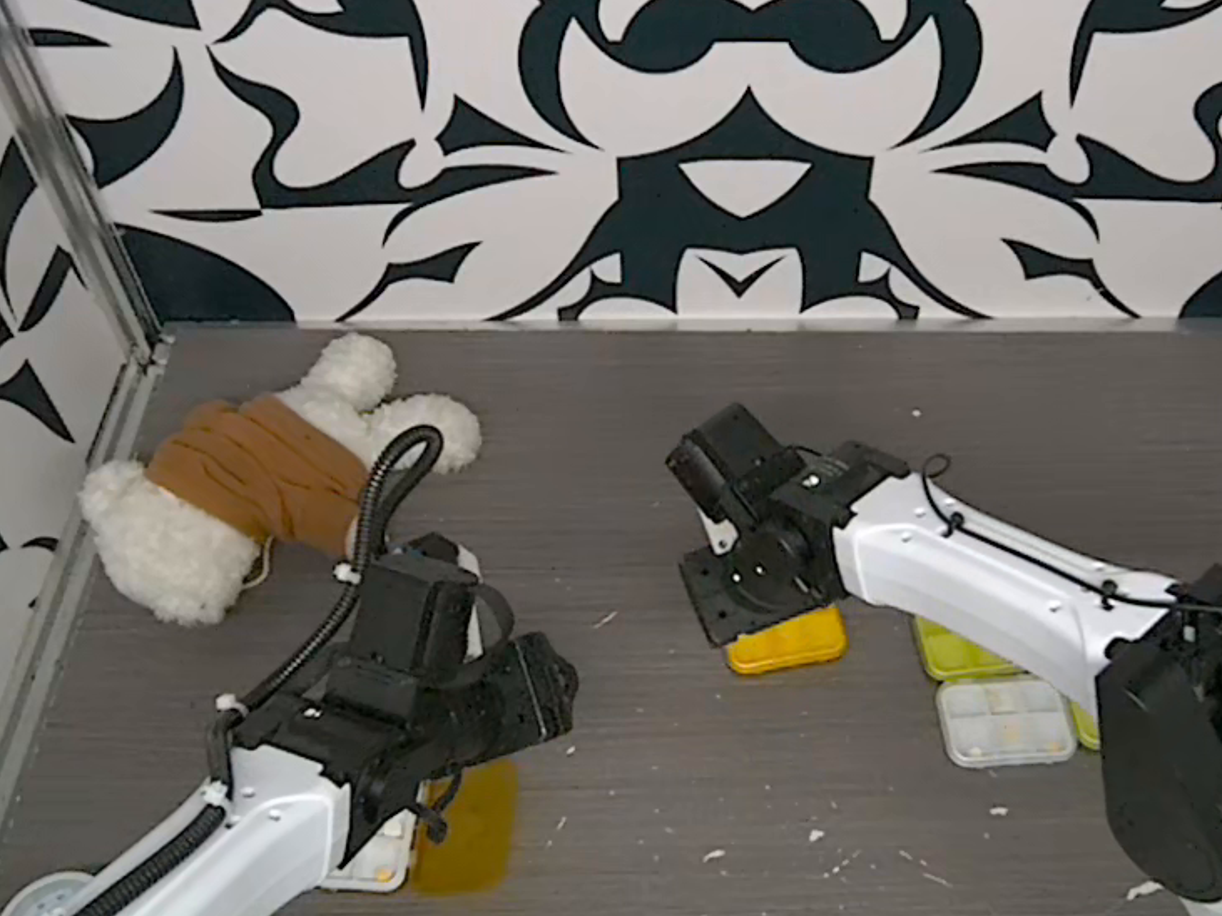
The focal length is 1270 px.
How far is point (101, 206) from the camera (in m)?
1.148
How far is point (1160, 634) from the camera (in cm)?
57.6
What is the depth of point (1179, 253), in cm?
121.9
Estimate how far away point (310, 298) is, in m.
1.258
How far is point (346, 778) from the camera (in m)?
0.595
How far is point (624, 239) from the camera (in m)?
1.189
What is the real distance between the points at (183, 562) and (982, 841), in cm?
63.6
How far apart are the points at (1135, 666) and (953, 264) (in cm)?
74.4
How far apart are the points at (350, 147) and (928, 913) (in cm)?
79.1
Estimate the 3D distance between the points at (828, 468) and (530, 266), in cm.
58.7
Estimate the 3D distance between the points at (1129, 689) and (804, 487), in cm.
22.9
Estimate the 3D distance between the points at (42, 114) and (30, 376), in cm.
22.2
